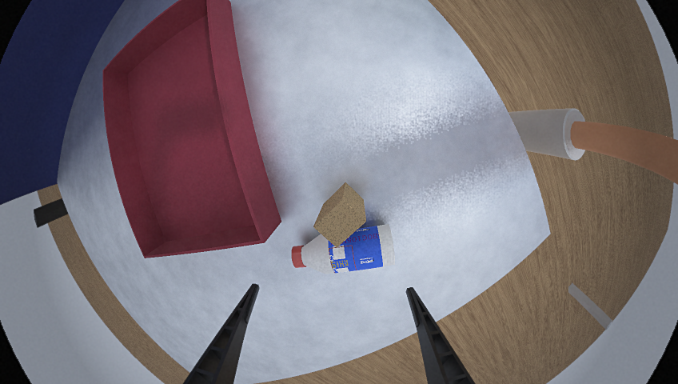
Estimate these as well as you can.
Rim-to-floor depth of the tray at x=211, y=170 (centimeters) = 6.3 centimeters
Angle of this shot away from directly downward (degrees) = 15 degrees
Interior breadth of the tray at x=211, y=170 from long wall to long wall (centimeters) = 25.3 centimeters
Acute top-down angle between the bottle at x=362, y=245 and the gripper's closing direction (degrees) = 12 degrees
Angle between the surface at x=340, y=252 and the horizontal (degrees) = 28 degrees
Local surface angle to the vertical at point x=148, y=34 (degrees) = 0 degrees
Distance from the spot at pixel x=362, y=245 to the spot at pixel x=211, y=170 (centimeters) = 23.6 centimeters
